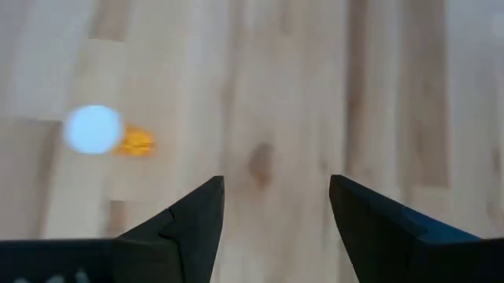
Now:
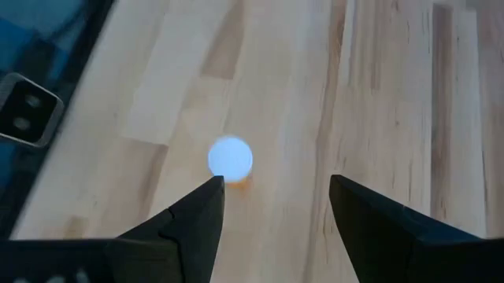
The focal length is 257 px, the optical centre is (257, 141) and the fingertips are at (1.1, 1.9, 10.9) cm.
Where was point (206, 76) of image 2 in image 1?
[95, 38]
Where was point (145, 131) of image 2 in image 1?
[34, 107]
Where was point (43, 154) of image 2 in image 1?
out of view
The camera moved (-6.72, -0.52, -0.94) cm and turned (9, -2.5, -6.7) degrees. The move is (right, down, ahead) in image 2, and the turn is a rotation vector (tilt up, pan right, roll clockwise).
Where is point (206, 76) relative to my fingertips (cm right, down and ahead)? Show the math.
In image 1: (95, 38)
Lens distortion: small
Corrected for the turn = (95, 38) rotated by (-9, 2.5, 6.7) degrees = (128, 68)
Shift in x = 128 - 206 = -78 px
Pixels from centre = 128 - 257 = -129 px
Depth = (focal length × move right - pixels from centre × move ahead) / shift = (257 × (-6.72) - (-129) × (-0.94)) / (-78) = (-1727.04 - 121.26) / (-78) = -1848.3 / (-78) = 23.7 cm
Right of the camera = (x - centre x) × depth / focal length = (206 - 257) × 23.7 / 257 = -4.7 cm
Down from the camera = (y - centre y) × depth / focal length = (76 - 141) × 23.7 / 257 = -6.0 cm
Offset = (right, down, depth) - fingertips = (-4.7, -6.0, 23.7) - (1.1, 1.9, 10.9) = (-5.8, -7.9, 12.8) cm
Between the fingers? no
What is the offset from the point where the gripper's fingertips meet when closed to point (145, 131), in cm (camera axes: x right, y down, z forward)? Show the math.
In image 1: (34, 107)
Lens distortion: small
Corrected for the turn = (34, 107) rotated by (-9, 2.5, 6.7) degrees = (59, 124)
Shift in x = 59 - 145 = -86 px
Pixels from centre = 59 - 257 = -198 px
Depth = (focal length × move right - pixels from centre × move ahead) / shift = (257 × (-6.72) - (-198) × (-0.94)) / (-86) = (-1727.04 - 186.12) / (-86) = -1913.16 / (-86) = 22.2 cm
Right of the camera = (x - centre x) × depth / focal length = (145 - 257) × 22.2 / 257 = -9.7 cm
Down from the camera = (y - centre y) × depth / focal length = (131 - 141) × 22.2 / 257 = -0.9 cm
Offset = (right, down, depth) - fingertips = (-9.7, -0.9, 22.2) - (1.1, 1.9, 10.9) = (-10.8, -2.8, 11.3) cm
Between the fingers? no
